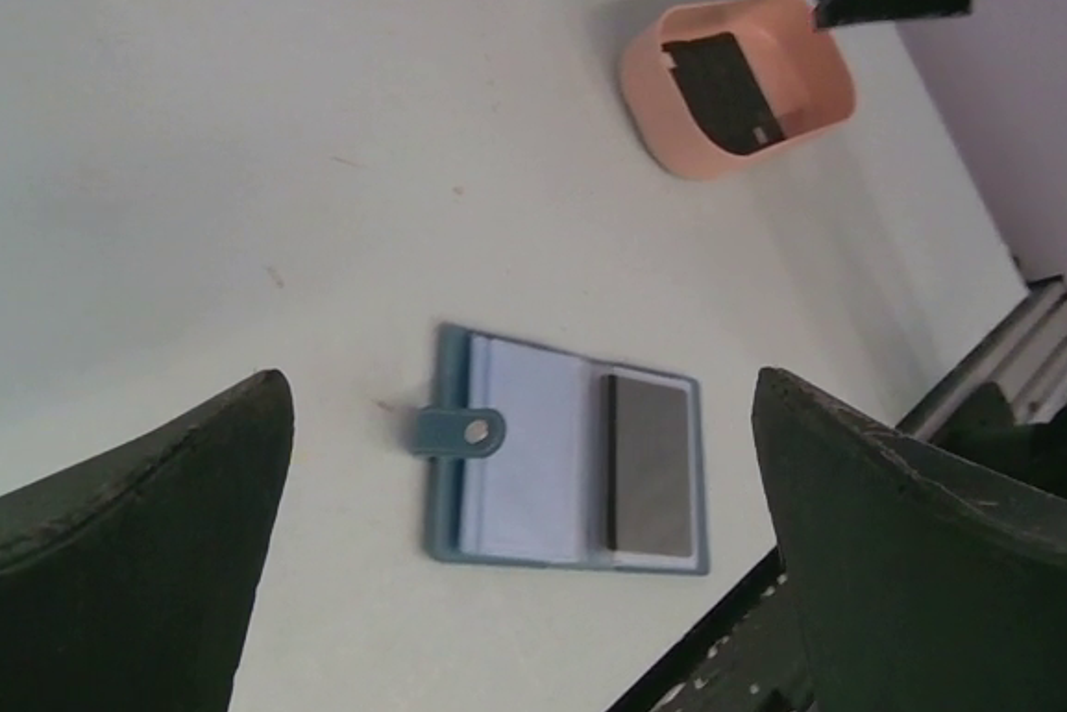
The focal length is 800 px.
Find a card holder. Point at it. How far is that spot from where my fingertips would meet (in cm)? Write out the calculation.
Where the fingertips would meet: pixel (520, 385), depth ≈ 14.9 cm
Card holder: pixel (576, 500), depth ≈ 36.6 cm
Forward = object depth − fingertip depth = 36.6 − 14.9 = 21.7 cm
Right of the fingertips ≈ 2.3 cm
Down from the fingertips ≈ 7.9 cm
Total distance = √(forward² + right² + down²) = √(21.7² + 2.3² + 7.9²) = 23.2 cm
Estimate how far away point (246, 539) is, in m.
0.123
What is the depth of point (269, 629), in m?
0.290
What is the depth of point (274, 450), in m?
0.136
